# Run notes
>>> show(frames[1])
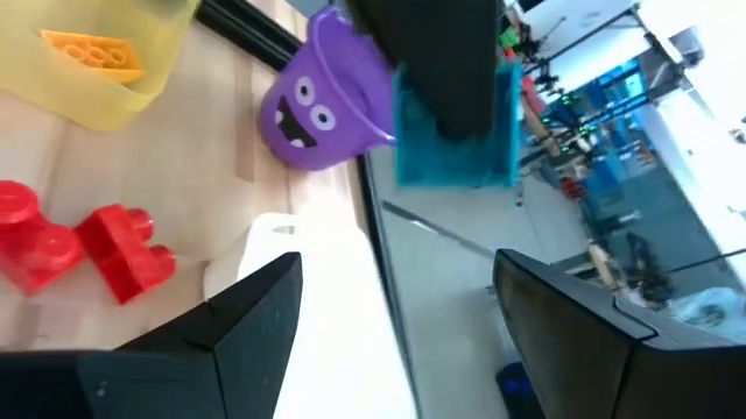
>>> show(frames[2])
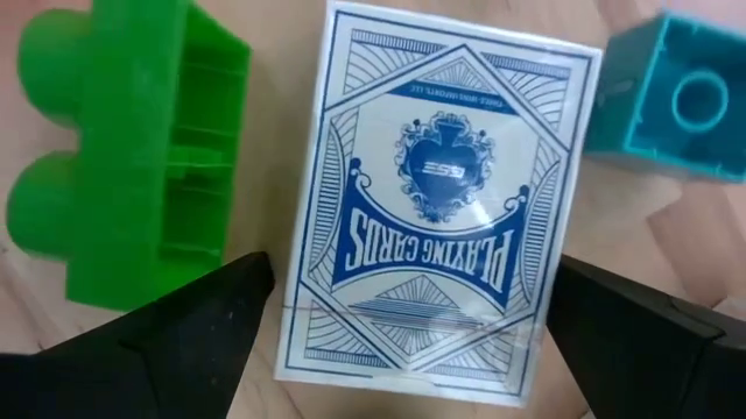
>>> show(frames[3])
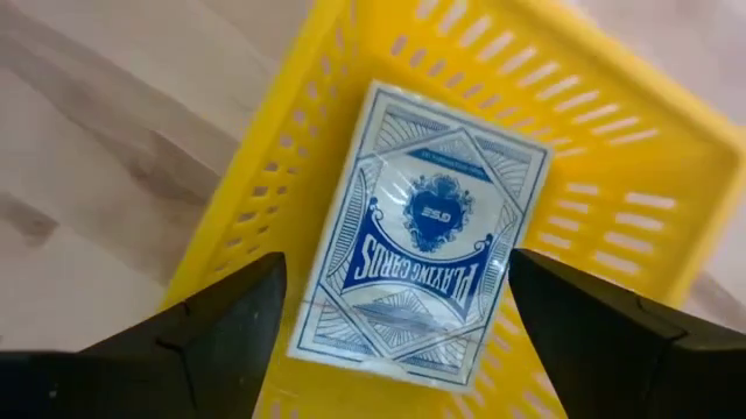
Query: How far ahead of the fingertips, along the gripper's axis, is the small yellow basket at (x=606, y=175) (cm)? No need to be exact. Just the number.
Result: 3
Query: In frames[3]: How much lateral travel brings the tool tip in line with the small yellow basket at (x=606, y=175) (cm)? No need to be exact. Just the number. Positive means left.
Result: -7
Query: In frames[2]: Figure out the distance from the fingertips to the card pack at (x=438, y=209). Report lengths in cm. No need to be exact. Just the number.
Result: 3
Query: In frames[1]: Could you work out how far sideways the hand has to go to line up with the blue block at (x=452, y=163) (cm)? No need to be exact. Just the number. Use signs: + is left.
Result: -1
